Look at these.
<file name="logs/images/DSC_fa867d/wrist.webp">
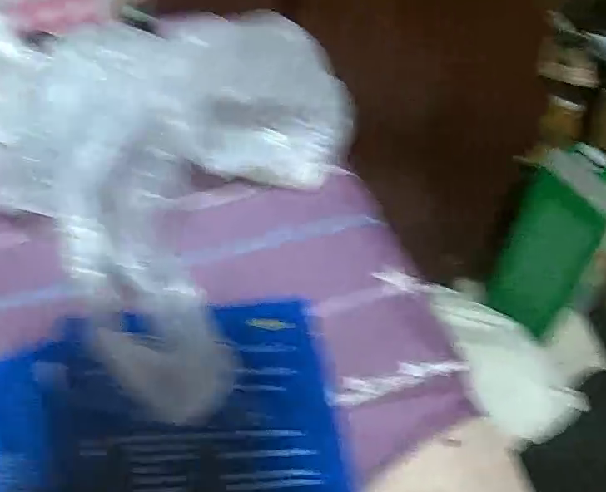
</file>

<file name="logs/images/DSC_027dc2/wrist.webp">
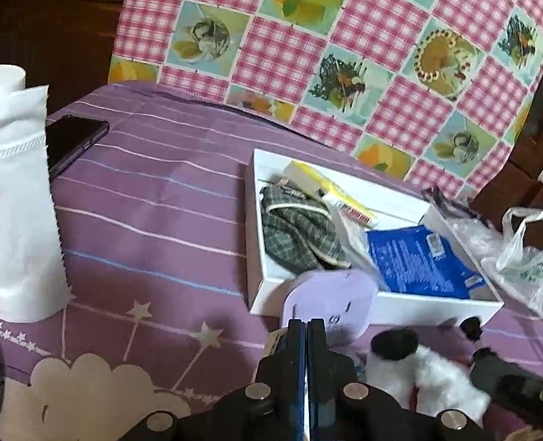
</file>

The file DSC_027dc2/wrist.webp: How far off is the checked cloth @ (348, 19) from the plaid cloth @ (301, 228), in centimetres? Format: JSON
{"answer_cm": 37.0}
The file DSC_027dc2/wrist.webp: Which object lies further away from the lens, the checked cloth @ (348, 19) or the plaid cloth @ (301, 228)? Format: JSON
{"answer": "checked cloth"}
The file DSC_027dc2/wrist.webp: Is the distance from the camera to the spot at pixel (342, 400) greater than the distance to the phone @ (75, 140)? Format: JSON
{"answer": false}
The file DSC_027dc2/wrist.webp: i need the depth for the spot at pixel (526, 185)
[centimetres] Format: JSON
{"answer_cm": 54.3}
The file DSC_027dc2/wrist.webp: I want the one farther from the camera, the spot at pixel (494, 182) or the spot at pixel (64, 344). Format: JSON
{"answer": "spot at pixel (494, 182)"}
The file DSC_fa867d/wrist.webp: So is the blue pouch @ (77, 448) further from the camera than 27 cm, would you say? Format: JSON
{"answer": false}
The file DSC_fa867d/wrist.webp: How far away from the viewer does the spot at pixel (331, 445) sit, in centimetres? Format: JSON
{"answer_cm": 14.7}
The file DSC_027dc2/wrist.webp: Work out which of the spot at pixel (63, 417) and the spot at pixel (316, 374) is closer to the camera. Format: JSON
{"answer": "spot at pixel (316, 374)"}
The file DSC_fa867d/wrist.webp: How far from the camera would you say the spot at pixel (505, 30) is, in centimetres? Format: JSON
{"answer_cm": 60.1}
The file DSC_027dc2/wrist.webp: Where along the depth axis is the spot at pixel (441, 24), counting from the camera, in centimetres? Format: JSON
{"answer_cm": 37.9}
